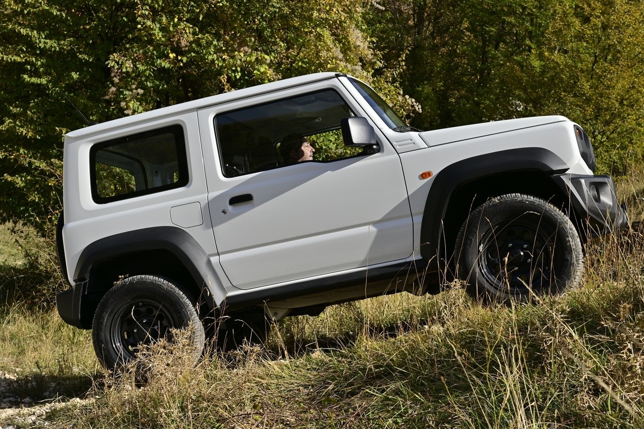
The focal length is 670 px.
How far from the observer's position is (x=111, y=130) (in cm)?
505

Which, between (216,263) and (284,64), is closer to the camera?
(216,263)

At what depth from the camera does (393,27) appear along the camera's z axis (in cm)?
2718

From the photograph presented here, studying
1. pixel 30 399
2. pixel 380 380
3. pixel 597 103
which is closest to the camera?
pixel 380 380

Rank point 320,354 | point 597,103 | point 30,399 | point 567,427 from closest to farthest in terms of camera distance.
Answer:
1. point 567,427
2. point 320,354
3. point 30,399
4. point 597,103

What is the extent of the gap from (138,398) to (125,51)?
859cm

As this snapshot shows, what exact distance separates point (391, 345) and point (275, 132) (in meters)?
1.71

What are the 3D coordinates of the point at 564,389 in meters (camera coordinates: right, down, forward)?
(1.10, 0.79, 3.02)

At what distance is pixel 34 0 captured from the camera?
11.1 metres

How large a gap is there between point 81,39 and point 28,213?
318 centimetres

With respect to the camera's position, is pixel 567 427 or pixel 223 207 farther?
pixel 223 207

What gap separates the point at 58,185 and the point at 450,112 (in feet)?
62.2

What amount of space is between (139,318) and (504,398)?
284 cm

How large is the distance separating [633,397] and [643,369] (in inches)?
5.6

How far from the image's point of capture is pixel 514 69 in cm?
1981

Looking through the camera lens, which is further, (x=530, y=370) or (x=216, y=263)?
(x=216, y=263)

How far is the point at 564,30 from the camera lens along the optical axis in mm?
17477

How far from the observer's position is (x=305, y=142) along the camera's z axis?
15.8 ft

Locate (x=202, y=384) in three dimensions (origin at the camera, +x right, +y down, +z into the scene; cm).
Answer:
(-73, 104, 410)

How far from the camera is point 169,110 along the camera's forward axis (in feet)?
16.1

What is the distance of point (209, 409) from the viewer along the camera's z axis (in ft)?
12.4

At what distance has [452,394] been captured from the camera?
326 cm

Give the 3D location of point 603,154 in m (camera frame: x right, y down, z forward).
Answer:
(7.40, -1.58, 17.56)
